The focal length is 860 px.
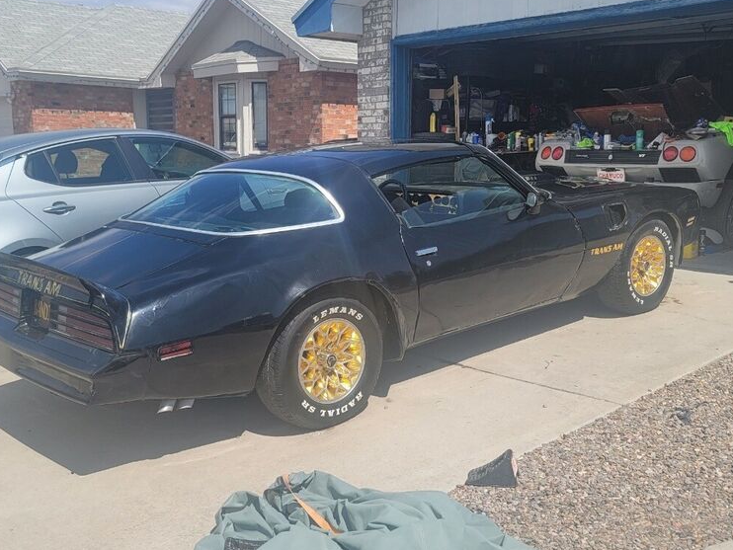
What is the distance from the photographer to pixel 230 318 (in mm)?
4216

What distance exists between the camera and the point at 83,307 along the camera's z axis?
13.7 feet

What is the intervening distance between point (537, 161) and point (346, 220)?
289 inches

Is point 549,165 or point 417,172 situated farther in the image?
point 549,165

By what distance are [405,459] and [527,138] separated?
9866mm

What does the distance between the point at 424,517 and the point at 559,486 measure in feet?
3.28

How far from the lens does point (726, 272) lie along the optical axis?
8.88 metres

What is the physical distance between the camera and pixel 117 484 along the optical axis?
4.09 meters

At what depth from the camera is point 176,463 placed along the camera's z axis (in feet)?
14.2

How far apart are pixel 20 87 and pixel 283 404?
18.3 meters

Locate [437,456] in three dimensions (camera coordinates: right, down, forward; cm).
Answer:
(36, 92, 431)

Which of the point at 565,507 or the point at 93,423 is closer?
the point at 565,507

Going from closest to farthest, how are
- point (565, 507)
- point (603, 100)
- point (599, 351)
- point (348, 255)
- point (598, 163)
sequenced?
point (565, 507) → point (348, 255) → point (599, 351) → point (598, 163) → point (603, 100)

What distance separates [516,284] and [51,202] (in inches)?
140

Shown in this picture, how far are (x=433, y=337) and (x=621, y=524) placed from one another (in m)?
1.98

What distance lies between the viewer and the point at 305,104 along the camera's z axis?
54.3 feet

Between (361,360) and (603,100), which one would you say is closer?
(361,360)

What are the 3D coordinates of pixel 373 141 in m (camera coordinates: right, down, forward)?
(0.05, -0.95, 6.16)

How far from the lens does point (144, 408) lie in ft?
16.8

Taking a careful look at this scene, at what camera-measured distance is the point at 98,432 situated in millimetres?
4743

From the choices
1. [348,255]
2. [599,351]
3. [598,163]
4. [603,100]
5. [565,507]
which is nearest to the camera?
[565,507]

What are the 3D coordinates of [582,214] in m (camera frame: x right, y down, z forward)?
(1.55, -0.43, 6.21)

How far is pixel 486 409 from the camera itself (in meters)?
4.98
